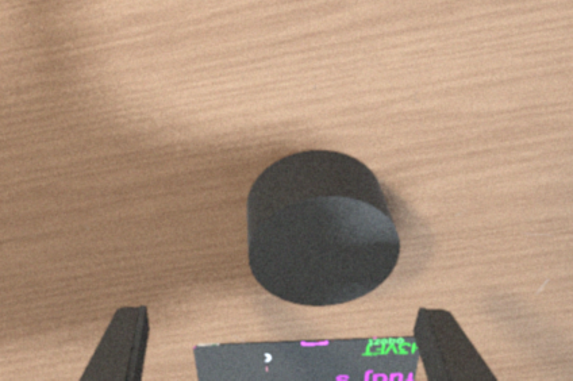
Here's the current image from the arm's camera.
| the cap at pixel <319, 230> left-right relation to gripper | right |
| side shift to align with the point at <46, 285> | 7.7 centimeters to the left |
| fingertip advance needed to reach the point at <126, 49> | 4.5 centimeters |
| fingertip approach offset of the cap at pixel <319, 230> | 2.2 centimeters |
| lateral correction for the point at <126, 49> | 4.1 centimeters to the left |
